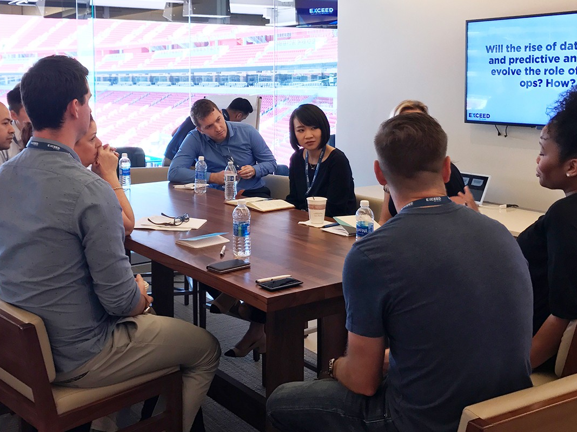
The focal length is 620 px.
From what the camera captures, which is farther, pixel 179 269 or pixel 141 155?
pixel 141 155

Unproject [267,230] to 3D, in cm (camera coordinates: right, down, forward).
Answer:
(-10, 7, 294)

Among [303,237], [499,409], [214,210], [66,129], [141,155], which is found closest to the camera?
[499,409]

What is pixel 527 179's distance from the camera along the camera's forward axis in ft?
14.0

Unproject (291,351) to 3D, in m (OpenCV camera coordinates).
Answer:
(0.01, 0.46, 2.10)

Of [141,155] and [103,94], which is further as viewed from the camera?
[103,94]

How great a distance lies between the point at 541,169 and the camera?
6.61 feet

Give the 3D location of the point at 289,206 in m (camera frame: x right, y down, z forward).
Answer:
(0.01, -0.05, 3.53)

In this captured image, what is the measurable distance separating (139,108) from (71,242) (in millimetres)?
5827

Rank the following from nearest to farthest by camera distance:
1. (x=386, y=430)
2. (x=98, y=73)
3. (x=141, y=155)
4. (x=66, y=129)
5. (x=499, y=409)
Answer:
1. (x=499, y=409)
2. (x=386, y=430)
3. (x=66, y=129)
4. (x=141, y=155)
5. (x=98, y=73)

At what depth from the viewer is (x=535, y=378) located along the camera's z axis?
1954 millimetres

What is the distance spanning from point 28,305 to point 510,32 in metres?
3.59

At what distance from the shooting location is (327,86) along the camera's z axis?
292 inches

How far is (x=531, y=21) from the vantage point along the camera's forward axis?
160 inches

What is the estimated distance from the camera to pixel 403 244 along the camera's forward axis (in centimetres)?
140

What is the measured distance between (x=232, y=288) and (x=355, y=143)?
3.83m

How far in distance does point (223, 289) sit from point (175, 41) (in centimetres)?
575

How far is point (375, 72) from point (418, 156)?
4032mm

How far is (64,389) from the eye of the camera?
2.02 meters

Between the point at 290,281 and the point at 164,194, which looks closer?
the point at 290,281

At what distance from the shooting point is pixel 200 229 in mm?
2912

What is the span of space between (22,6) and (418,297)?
20.5 ft

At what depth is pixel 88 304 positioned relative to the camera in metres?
2.01
